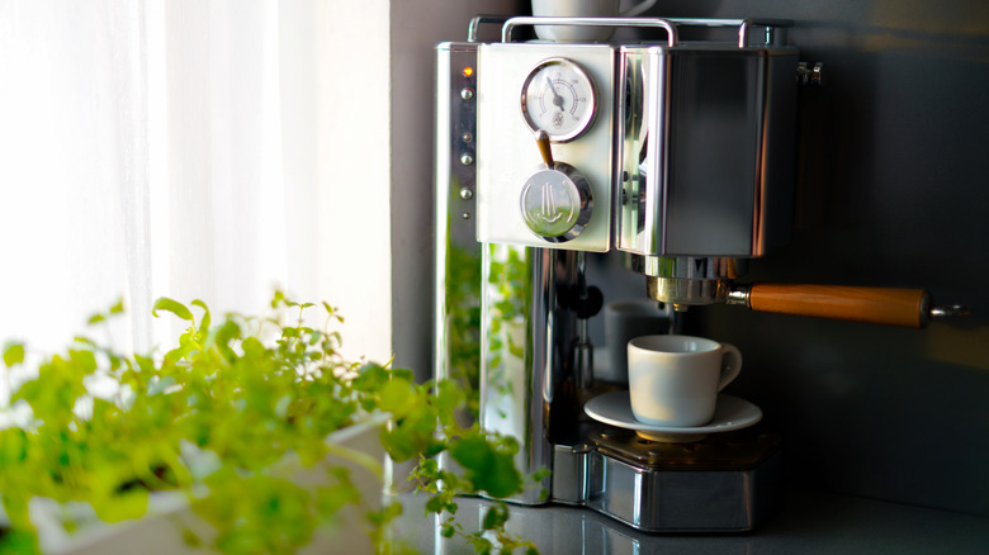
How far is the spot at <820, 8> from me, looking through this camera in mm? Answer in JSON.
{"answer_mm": 1056}

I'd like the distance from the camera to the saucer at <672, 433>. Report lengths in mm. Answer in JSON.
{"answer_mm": 1009}

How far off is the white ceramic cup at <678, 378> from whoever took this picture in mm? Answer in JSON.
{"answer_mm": 985}

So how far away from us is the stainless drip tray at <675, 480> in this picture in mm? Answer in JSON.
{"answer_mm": 981}

